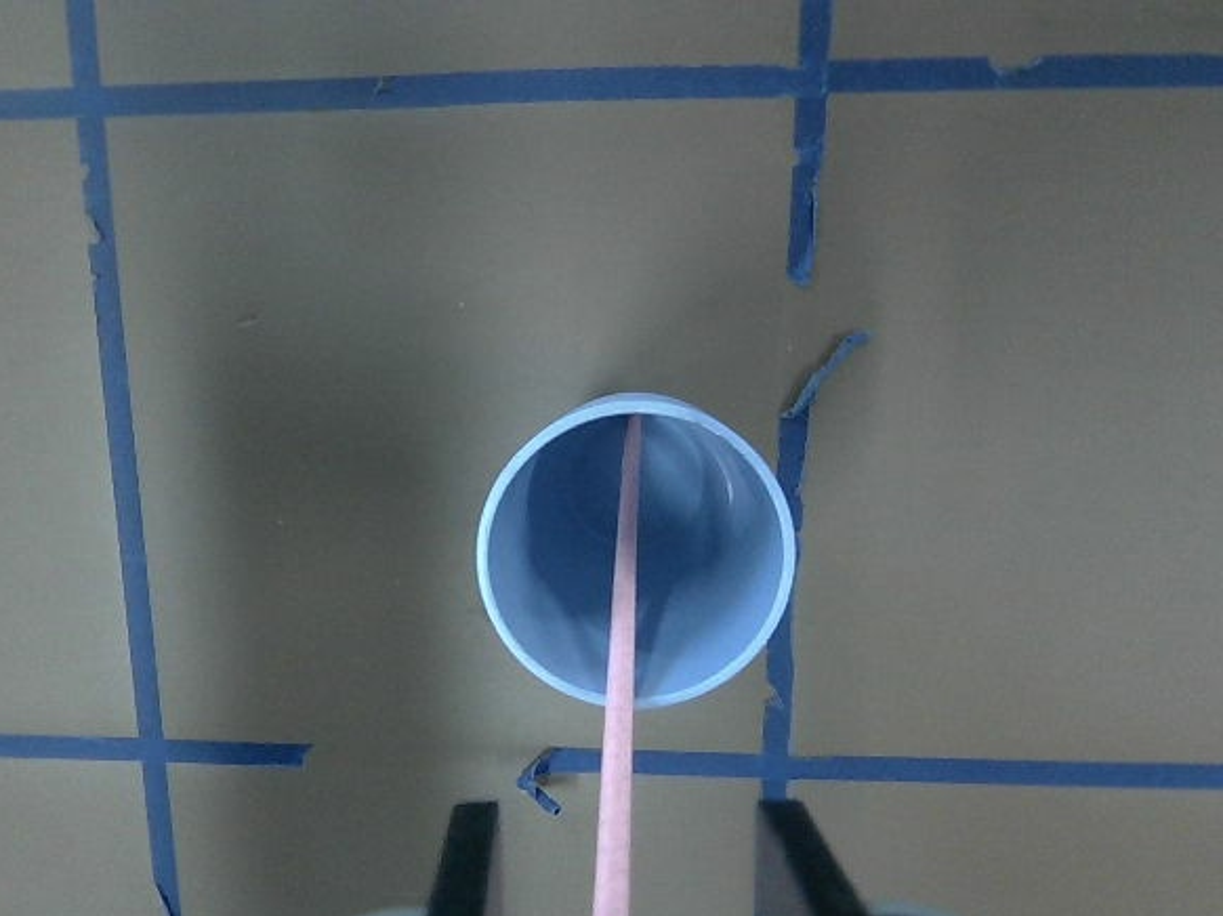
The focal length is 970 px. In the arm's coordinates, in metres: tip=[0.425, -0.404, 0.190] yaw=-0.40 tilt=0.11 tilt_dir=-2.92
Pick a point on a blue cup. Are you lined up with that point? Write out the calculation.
Blue cup: at (715, 526)
Going straight down, the gripper lands at: (632, 710)
Gap right in the picture ≈ 0.028 m
Gap up in the picture ≈ 0.025 m
Picture right, in the arm's axes = (cos(yaw), sin(yaw)) = (cos(-0.40), sin(-0.40)) = (0.921, -0.389)
Picture up, in the arm's axes = (-sin(yaw), cos(yaw)) = (0.389, 0.921)
Move = gap right × picture right + gap up × picture up = 0.028 × (0.921, -0.389) + 0.025 × (0.389, 0.921) = (0.036, 0.012) m
Target = tip + move = (0.425, -0.404) + (0.036, 0.012) = (0.461, -0.392) m
Distance to move = √(0.036² + 0.012²) = 0.038 m
Lined up (within 0.02 m)? 0.038 ≥ 0.02, so no
